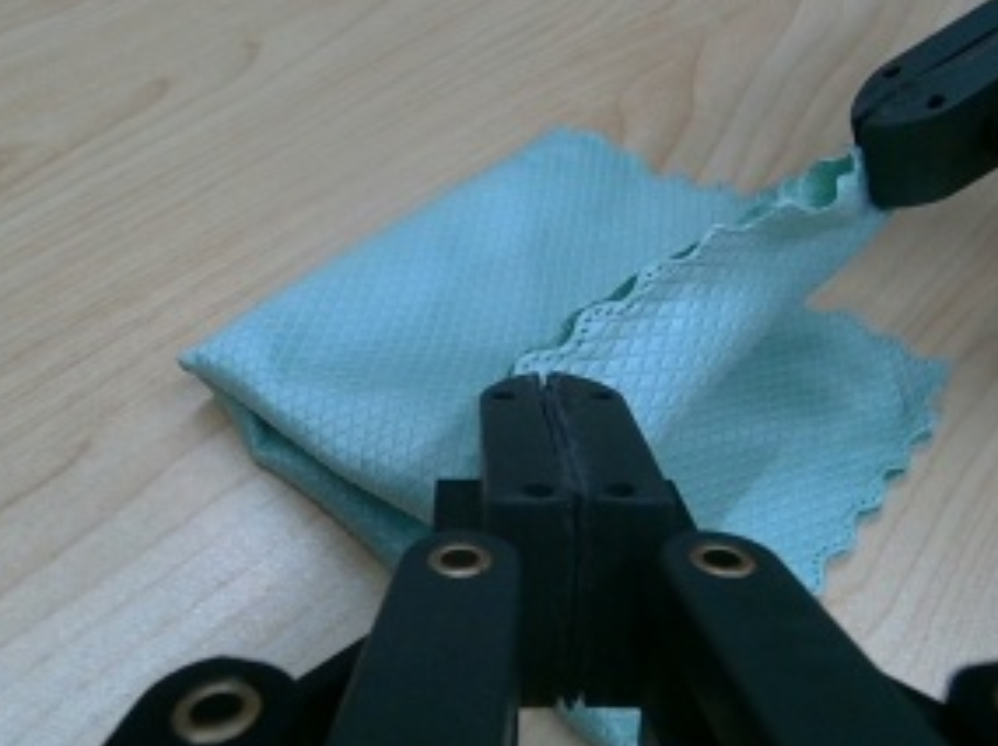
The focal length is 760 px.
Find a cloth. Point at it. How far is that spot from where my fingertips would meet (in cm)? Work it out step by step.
Where the fingertips would meet: pixel (534, 447), depth ≈ 11.4 cm
Cloth: pixel (569, 250), depth ≈ 20.0 cm
Ahead = object depth - fingertip depth = 20.0 - 11.4 = 8.6 cm
Right of the fingertips ≈ 1.6 cm
Down from the fingertips ≈ -4.6 cm
Total distance = √(ahead² + right² + down²) = √(8.6² + 1.6² + (-4.6)²) = 9.9 cm
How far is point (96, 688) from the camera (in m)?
0.129
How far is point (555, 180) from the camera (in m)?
0.214
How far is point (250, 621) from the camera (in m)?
0.138
